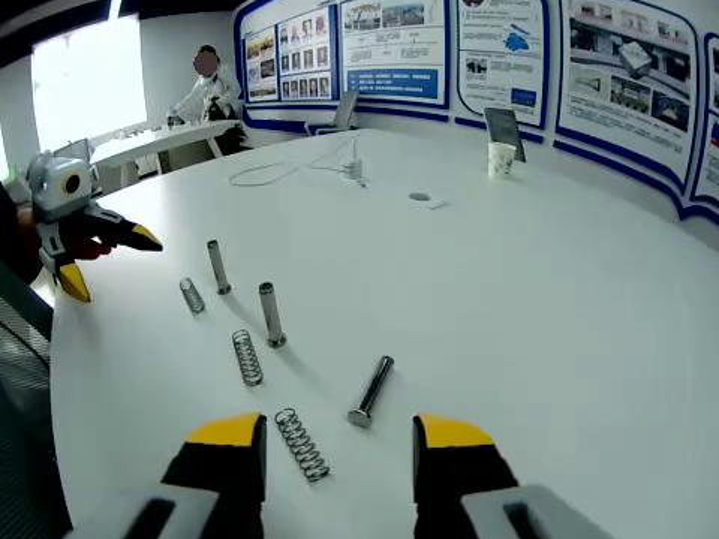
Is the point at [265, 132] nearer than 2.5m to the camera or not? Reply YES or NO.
NO
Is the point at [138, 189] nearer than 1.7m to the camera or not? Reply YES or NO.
YES
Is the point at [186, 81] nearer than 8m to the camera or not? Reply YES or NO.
YES
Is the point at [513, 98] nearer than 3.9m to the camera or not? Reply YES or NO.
YES
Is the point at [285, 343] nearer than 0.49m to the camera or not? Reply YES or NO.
YES
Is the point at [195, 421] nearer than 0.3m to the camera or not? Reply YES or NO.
YES
